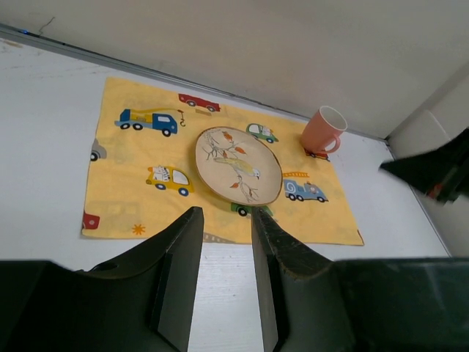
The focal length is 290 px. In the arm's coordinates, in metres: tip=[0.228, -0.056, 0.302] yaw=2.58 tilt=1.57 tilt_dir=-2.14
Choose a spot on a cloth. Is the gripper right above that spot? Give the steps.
Cloth: at (143, 181)
Going straight down, the gripper lands at: (137, 328)
Offset right in the picture ≈ -0.035 m, after correcting for the viewing angle (in raw pixels, the point is right of the landing spot)
Offset up in the picture ≈ 0.227 m
Picture right, in the arm's axes = (cos(yaw), sin(yaw)) = (cos(2.58), sin(2.58)) = (-0.846, 0.533)
Picture up, in the arm's axes = (-sin(yaw), cos(yaw)) = (-0.533, -0.846)
Move = offset right · picture right + offset up · picture up = -0.035 · (-0.846, 0.533) + 0.227 · (-0.533, -0.846) = (-0.091, -0.211) m
New position = tip + move = (0.228, -0.056) + (-0.091, -0.211) = (0.137, -0.267) m
Length of the move = √((-0.091)² + (-0.211)²) = 0.230 m
Lined up (within 0.02 m)? 0.230 ≥ 0.02, so no
